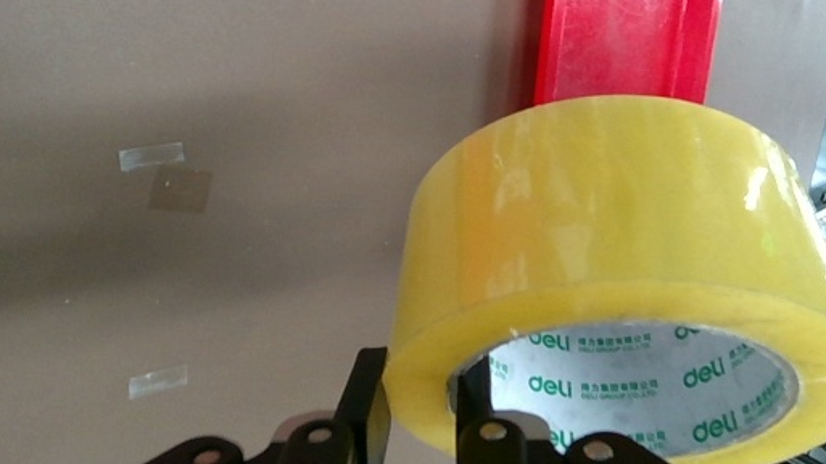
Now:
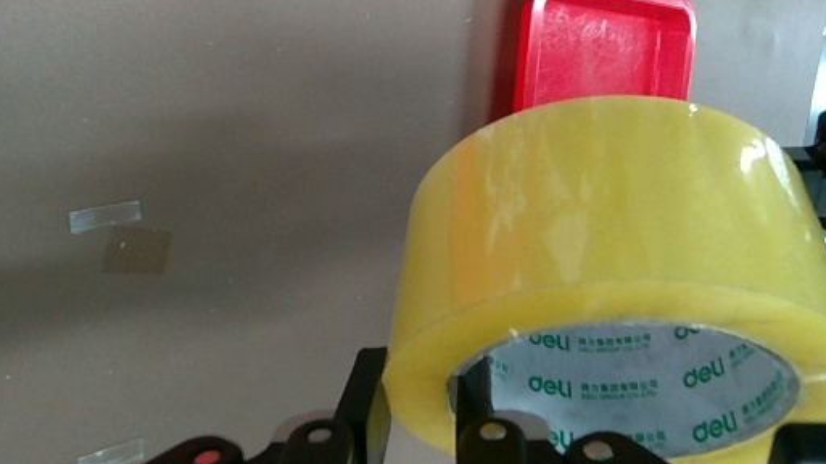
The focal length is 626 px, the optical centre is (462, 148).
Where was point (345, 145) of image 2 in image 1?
[375, 95]
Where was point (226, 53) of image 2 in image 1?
[262, 3]
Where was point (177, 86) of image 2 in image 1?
[217, 33]
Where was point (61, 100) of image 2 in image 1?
[111, 44]
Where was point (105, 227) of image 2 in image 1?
[151, 167]
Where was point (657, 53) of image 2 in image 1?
[683, 13]
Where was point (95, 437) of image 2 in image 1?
[144, 361]
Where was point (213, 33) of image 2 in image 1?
out of view
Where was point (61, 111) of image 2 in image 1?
[111, 55]
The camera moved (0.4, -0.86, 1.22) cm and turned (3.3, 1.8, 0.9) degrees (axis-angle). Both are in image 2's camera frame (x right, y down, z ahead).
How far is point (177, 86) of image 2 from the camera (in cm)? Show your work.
Same point in image 1: (217, 33)
Lens distortion: small
Without the rotation = (217, 33) rotated by (-3.3, -1.8, -0.9) degrees = (195, 73)
Shift in x = 195 - 177 = 18 px
Pixels from centre = 195 - 462 = -267 px
Depth = (focal length * move right - pixels from centre * move ahead) / shift = (626 * 0.4 - (-267) * 1.22) / 18 = (250.4 - (-325.74)) / 18 = 576.14 / 18 = 32.0 cm
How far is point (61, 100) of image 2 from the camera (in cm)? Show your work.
Same point in image 1: (111, 44)
Lens distortion: small
Without the rotation = (111, 44) rotated by (-3.3, -1.8, -0.9) degrees = (86, 85)
Shift in x = 86 - 61 = 25 px
Pixels from centre = 86 - 462 = -376 px
Depth = (focal length * move right - pixels from centre * move ahead) / shift = (626 * 0.4 - (-376) * 1.22) / 25 = (250.4 - (-458.72)) / 25 = 709.12 / 25 = 28.4 cm
